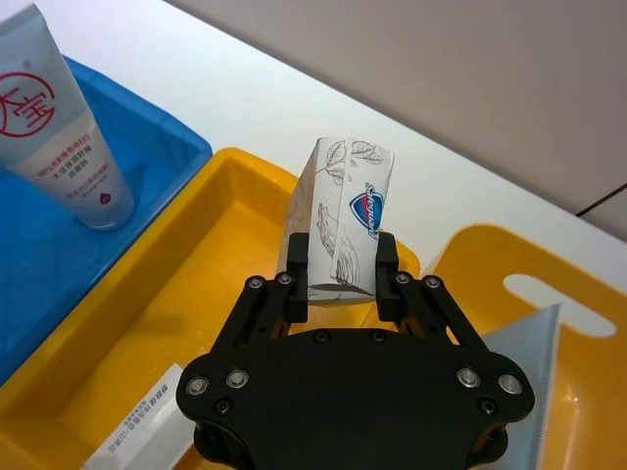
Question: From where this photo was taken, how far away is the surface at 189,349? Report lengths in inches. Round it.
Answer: Roughly 11 inches from the viewpoint.

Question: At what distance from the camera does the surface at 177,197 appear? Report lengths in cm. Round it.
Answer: 27 centimetres, roughly.

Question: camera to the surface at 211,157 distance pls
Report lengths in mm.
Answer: About 292 millimetres from the camera.

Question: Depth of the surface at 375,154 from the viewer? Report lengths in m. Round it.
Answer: Roughly 0.17 metres.

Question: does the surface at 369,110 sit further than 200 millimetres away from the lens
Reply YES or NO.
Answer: YES

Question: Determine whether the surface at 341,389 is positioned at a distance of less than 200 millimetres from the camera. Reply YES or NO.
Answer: YES

